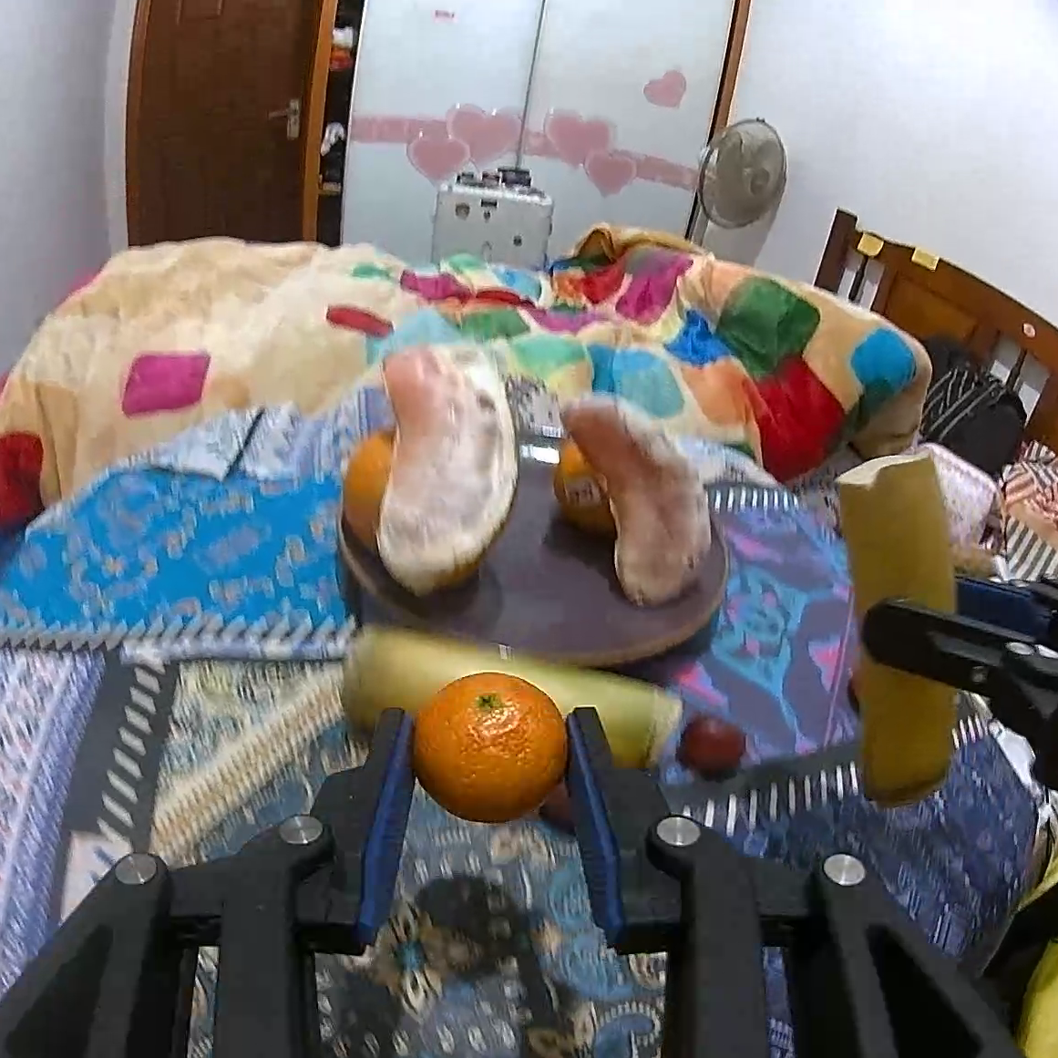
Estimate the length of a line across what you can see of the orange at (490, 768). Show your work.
Actual span ≈ 3.1 cm
Edge pixels: (490, 672), (490, 822)
Span in the image = 822 − 672 = 150 px
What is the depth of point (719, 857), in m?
0.070
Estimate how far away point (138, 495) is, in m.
0.344
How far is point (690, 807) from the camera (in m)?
0.183
